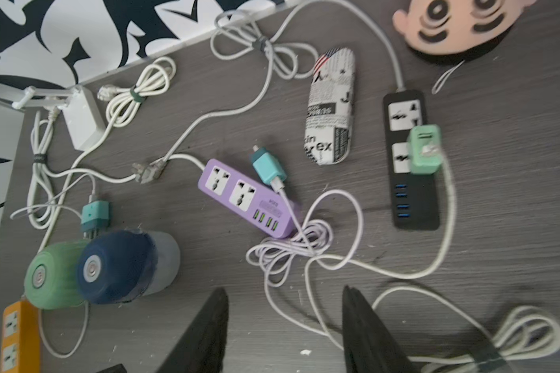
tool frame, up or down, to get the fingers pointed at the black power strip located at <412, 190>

Down.

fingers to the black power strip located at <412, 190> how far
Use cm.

~24.9cm.

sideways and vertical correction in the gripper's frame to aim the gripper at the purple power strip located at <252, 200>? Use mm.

Left 54mm / down 137mm.

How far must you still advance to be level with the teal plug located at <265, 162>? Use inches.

~10.1in.

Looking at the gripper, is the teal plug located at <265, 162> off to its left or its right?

Left.

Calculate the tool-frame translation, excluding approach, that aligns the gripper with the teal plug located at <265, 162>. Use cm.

Left 3.6cm / down 9.1cm.

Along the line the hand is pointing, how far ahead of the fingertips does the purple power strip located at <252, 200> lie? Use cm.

~23.8cm.

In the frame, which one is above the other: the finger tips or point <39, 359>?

The finger tips.

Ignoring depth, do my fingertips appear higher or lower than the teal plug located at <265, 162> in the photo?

Lower.

